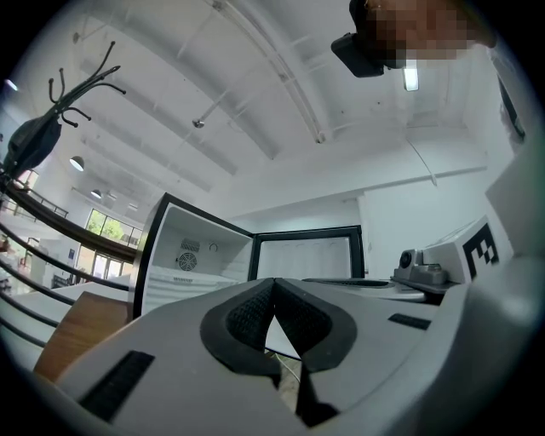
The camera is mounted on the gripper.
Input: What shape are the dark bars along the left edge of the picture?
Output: Long and curved
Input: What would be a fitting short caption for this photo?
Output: Gripper facing an open mini fridge
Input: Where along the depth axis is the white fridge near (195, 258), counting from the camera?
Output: ~0.56 metres
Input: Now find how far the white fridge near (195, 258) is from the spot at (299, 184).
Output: ~2.44 metres
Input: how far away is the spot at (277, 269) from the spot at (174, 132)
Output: ~3.88 metres
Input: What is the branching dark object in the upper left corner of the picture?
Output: It is a coat rack with curved hooks.
